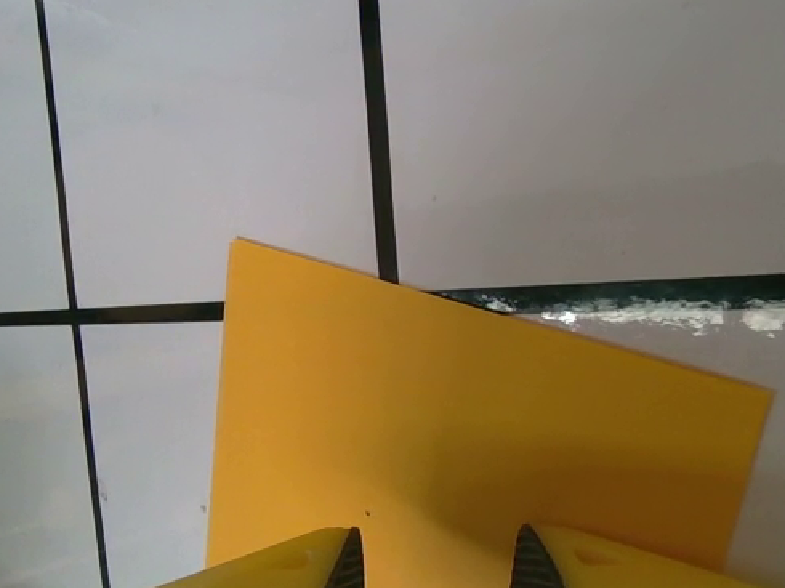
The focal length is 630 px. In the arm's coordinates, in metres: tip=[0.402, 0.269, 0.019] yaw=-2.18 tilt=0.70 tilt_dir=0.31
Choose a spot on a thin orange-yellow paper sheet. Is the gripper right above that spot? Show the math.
Thin orange-yellow paper sheet: pixel (422, 420)
Spot straight below the gripper: (469, 540)
Error right in the image: about -0.007 m
Error up in the image: about 0.019 m
Image right, in the arm's axes = (cos(yaw), sin(yaw)) = (cos(-2.18), sin(-2.18)) = (-0.572, -0.820)
Image up, in the arm's axes = (-sin(yaw), cos(yaw)) = (0.820, -0.572)
Move = error right * image right + error up * image up = -0.007 * (-0.572, -0.820) + 0.019 * (0.820, -0.572) = (0.020, -0.005) m
New position = tip + move = (0.402, 0.269) + (0.020, -0.005) = (0.422, 0.264) m
Distance to move = sqrt(0.020^2 + (-0.005)^2) = 0.021 m
Lined up (within 0.02 m)? 0.021 >= 0.02, so no
